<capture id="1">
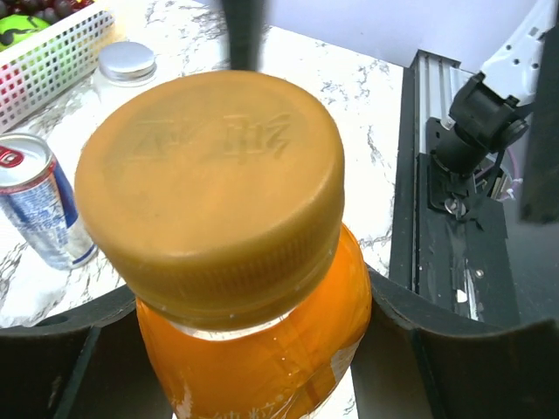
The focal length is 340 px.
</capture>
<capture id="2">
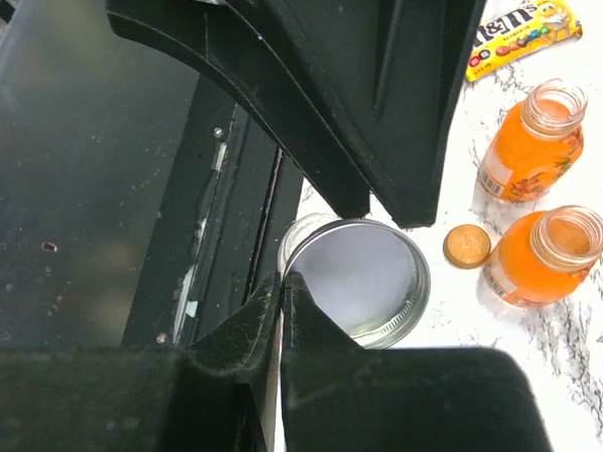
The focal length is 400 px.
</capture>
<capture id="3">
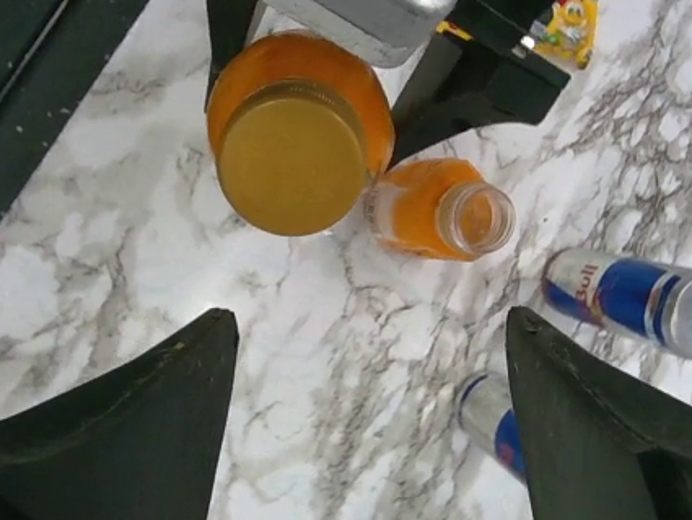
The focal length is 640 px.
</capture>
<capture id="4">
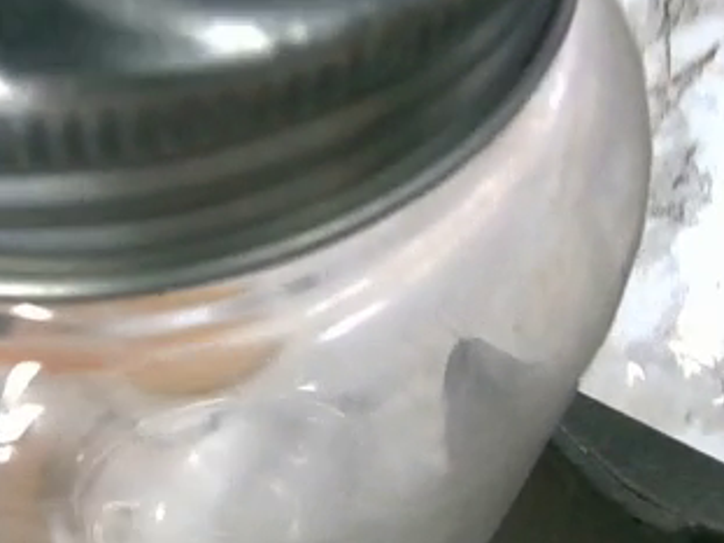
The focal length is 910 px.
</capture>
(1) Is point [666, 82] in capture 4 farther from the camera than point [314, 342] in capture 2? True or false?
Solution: true
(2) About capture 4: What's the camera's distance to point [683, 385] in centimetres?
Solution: approximately 24.9 cm
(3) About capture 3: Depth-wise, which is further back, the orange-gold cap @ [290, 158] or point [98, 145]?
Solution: point [98, 145]
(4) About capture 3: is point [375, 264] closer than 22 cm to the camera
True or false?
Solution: false
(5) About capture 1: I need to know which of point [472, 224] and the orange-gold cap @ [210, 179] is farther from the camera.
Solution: point [472, 224]
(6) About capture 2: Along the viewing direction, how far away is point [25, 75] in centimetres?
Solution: approximately 59.2 cm
